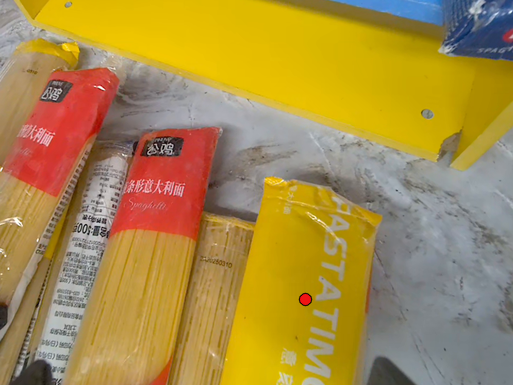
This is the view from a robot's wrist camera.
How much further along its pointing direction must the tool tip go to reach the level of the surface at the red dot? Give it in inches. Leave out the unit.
4.3

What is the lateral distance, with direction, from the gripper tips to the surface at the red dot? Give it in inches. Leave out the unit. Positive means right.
2.5

